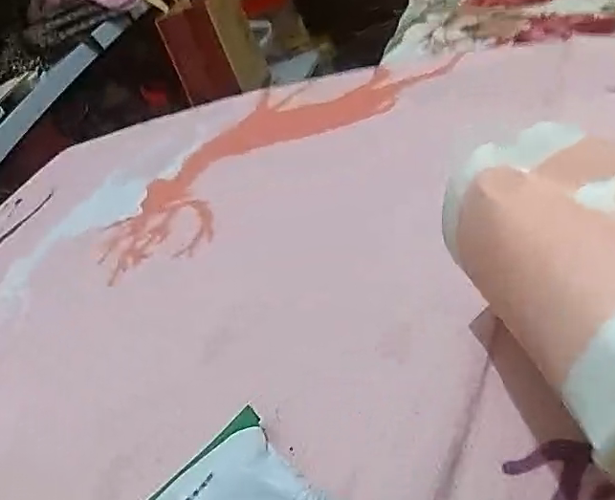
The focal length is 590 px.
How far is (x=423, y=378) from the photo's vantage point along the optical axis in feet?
0.53

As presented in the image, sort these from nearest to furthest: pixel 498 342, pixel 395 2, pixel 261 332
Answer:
pixel 498 342 → pixel 261 332 → pixel 395 2

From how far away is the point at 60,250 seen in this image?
380 millimetres

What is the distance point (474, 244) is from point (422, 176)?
4.34 inches

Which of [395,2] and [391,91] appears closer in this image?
[391,91]

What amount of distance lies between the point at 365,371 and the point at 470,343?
0.03 metres

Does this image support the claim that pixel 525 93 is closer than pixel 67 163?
Yes

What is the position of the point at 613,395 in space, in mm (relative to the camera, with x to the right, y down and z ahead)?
(50, 22, 85)

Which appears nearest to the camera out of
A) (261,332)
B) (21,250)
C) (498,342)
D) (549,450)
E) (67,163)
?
(549,450)

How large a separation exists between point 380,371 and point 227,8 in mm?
1553

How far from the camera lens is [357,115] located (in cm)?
32.3

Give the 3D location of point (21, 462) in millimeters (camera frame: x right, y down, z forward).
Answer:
(-127, 86, 224)

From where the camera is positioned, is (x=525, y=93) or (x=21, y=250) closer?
(x=525, y=93)

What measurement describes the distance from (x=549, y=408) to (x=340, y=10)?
1.80 metres

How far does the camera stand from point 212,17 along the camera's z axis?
1459 mm

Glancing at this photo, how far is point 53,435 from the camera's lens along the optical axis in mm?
226

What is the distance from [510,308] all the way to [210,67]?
1.51 meters

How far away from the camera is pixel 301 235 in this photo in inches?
9.74

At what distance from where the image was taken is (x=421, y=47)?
0.53 m

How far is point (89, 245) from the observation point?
35.7 cm

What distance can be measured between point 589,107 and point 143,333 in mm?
218

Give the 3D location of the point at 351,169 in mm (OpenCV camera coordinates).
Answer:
(20, -38, 274)

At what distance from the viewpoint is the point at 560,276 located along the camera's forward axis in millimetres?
107
